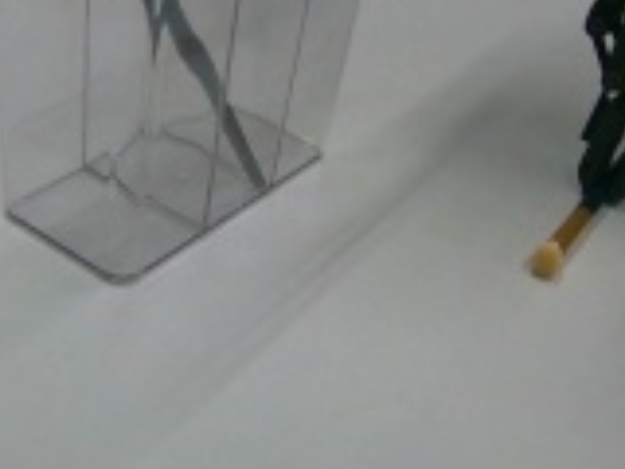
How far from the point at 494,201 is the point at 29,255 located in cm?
18.8

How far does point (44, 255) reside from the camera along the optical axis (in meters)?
0.276

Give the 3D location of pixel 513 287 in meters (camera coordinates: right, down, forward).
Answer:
(0.070, 0.019, 0.310)

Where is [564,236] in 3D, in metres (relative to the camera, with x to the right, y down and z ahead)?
(0.094, 0.001, 0.333)

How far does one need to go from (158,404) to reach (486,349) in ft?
0.359

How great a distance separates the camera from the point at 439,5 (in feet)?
1.766

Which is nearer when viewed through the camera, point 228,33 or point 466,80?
point 228,33

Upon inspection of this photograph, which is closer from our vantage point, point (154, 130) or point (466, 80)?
point (154, 130)

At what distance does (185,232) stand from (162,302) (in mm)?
29

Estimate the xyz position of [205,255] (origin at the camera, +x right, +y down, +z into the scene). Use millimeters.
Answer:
(-38, 8, 292)

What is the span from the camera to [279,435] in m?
0.231

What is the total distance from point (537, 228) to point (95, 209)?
17.6 centimetres

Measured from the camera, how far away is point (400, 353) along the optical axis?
0.885ft

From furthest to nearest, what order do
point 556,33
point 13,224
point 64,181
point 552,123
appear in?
point 556,33
point 552,123
point 13,224
point 64,181

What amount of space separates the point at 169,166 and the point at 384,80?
0.203 meters

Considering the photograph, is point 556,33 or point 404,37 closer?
point 404,37

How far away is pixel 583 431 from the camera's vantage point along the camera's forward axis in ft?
0.841

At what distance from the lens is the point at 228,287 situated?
0.280 meters

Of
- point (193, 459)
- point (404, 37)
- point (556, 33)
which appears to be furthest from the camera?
point (556, 33)

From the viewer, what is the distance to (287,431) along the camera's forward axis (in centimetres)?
23.4

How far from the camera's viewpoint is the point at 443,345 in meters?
0.276

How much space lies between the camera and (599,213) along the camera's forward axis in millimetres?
365

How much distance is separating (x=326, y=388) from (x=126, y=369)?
0.059m
